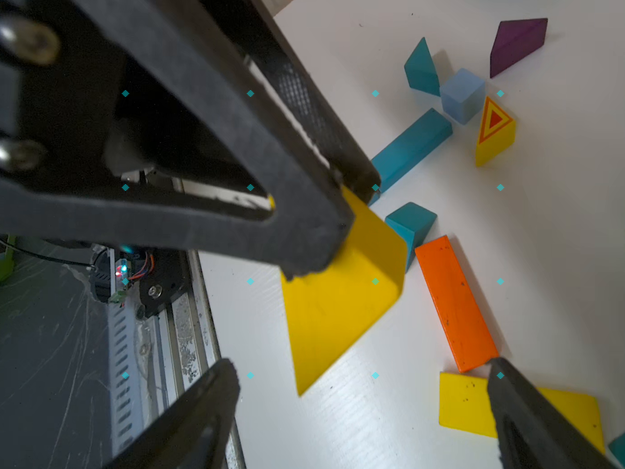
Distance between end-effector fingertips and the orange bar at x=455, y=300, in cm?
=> 15 cm.
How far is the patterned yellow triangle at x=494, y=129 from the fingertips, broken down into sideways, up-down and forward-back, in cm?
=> Right by 11 cm, up by 3 cm, forward by 19 cm.
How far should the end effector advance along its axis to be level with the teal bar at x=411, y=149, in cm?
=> 22 cm.
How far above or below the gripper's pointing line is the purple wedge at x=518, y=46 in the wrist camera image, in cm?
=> Up by 9 cm.
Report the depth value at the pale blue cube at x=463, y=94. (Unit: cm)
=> 28 cm.
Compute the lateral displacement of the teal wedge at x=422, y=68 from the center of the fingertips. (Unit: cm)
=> Right by 6 cm.
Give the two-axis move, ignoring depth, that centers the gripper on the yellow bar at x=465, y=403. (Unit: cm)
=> Right by 7 cm, down by 11 cm.
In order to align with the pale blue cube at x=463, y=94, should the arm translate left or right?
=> Right.
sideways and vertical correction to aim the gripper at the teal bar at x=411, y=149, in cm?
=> Right by 5 cm, up by 0 cm.
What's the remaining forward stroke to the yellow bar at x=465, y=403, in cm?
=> 6 cm.
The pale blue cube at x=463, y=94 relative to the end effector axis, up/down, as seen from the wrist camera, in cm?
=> Up by 5 cm.
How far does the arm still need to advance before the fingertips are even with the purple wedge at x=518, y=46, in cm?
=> 26 cm.
